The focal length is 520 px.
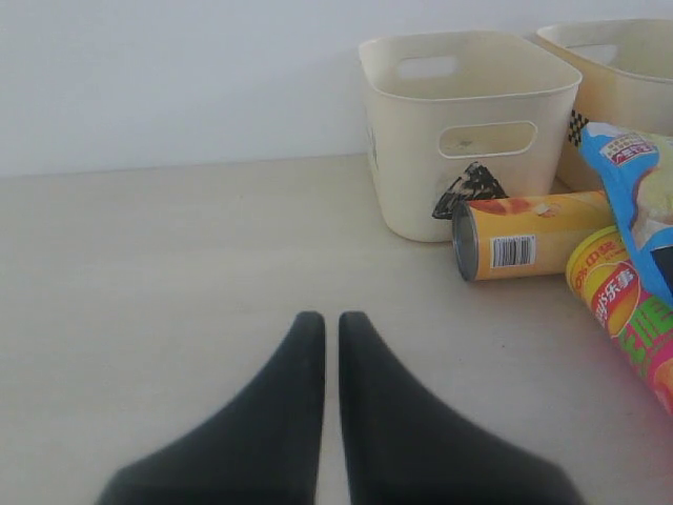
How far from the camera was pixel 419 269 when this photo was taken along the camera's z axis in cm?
46.9

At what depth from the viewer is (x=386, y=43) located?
0.612m

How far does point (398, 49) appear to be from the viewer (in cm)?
62.0

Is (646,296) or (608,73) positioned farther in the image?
(608,73)

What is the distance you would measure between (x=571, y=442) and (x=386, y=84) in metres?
0.451

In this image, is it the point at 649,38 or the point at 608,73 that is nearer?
the point at 608,73

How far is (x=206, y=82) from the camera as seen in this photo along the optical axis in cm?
62.9

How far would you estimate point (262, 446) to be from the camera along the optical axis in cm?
6.3

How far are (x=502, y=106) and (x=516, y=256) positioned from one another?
0.118 meters

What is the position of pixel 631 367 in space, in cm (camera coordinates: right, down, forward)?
(20.4, 9.5, 35.9)

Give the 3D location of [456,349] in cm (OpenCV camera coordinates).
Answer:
(9.0, 8.9, 38.2)

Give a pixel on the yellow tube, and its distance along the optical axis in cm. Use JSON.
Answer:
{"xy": [536, 238], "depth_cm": 40.3}

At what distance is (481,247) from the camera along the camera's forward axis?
410mm

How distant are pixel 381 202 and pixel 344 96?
0.630ft

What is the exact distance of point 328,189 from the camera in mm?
612

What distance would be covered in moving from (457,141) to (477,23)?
0.651 ft

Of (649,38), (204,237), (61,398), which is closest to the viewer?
(61,398)

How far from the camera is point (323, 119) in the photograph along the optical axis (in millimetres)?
670
